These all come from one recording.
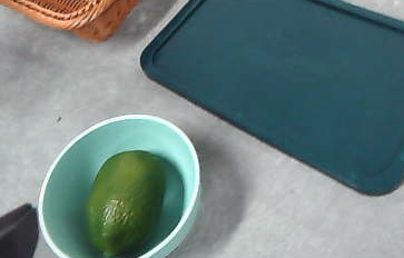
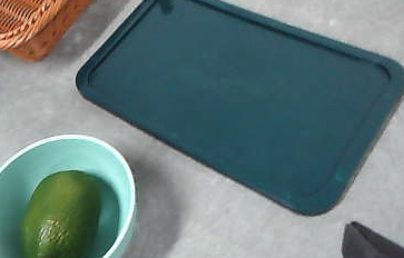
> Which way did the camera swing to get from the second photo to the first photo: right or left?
Left.
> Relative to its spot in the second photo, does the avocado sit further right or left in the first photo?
Right.
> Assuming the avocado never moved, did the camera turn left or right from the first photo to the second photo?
Right.
